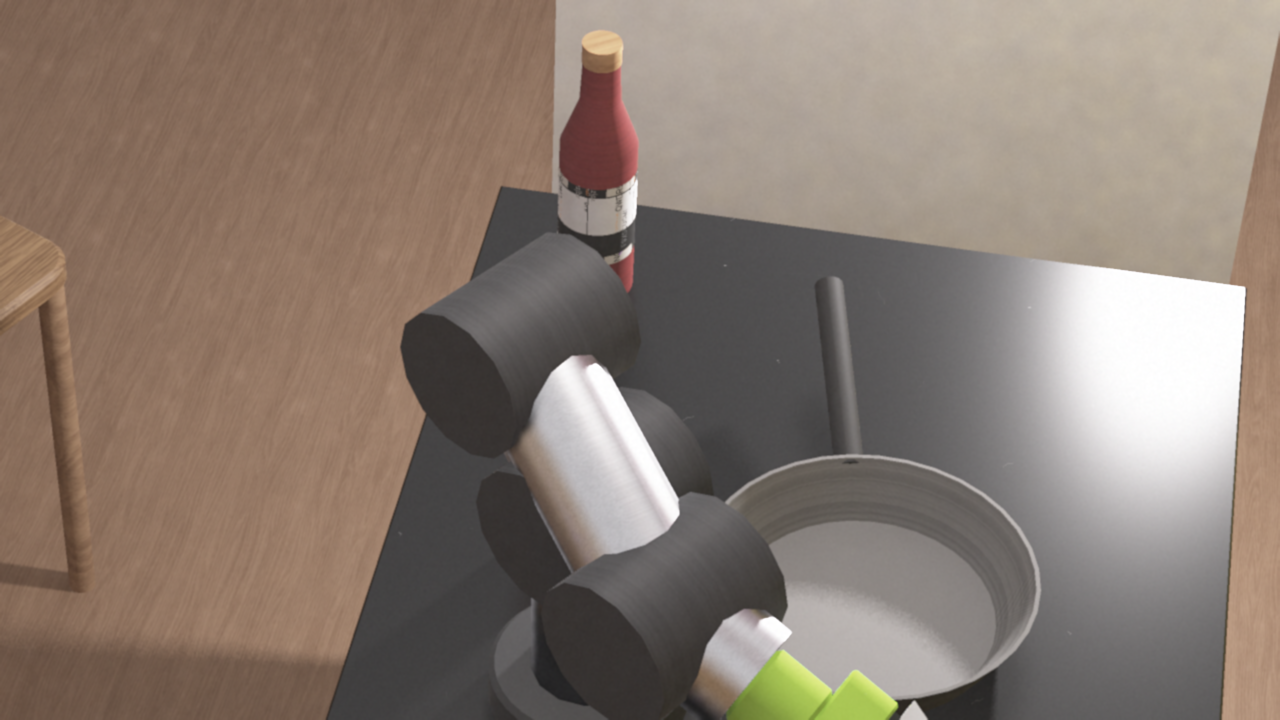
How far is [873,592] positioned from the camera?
2.374m

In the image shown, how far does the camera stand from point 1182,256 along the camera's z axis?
3008mm

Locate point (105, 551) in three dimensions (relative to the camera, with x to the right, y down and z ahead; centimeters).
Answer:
(-58.8, 21.1, 367.1)

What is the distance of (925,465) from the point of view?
2.414 metres

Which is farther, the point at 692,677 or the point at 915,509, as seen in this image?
the point at 915,509

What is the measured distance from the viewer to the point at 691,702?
2058mm

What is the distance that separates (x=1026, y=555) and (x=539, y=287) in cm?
45.5

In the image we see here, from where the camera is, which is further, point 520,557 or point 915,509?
point 915,509

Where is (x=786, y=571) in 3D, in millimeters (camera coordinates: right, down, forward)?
(105, 151, 2386)

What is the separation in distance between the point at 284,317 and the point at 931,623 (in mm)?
1752

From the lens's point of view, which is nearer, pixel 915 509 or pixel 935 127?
pixel 915 509

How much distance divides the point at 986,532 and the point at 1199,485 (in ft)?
0.622

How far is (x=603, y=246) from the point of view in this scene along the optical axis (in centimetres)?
256.3

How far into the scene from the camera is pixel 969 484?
2.400m

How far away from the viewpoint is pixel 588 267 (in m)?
2.127

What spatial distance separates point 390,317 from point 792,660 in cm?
196.0

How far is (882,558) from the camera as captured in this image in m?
2.399
